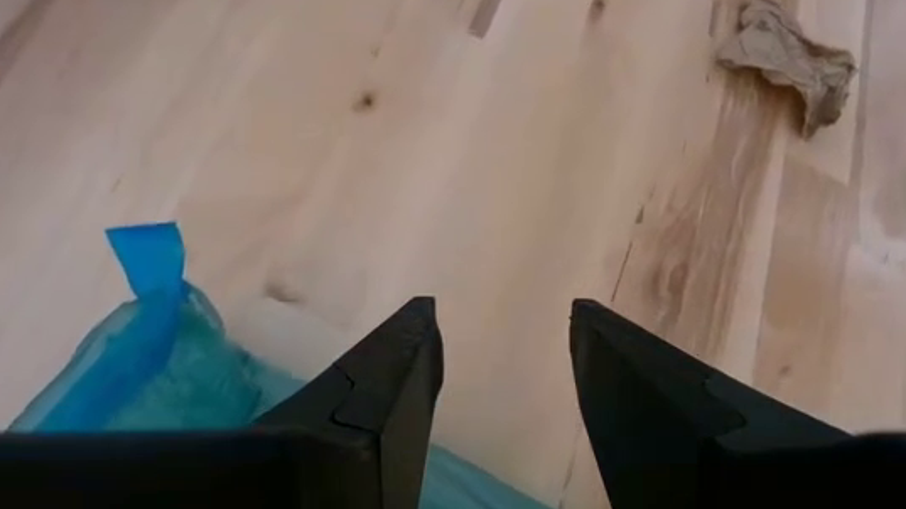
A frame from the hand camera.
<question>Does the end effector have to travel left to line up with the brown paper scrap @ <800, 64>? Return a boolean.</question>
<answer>false</answer>
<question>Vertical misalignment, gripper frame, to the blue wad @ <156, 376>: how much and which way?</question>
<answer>Around 1.1 cm down, I think.</answer>
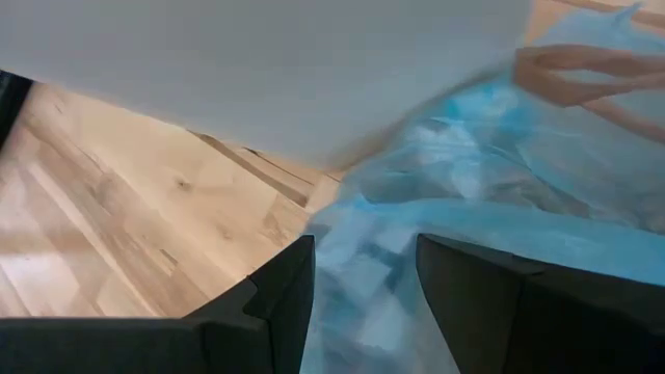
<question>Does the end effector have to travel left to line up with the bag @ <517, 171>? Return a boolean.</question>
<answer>false</answer>
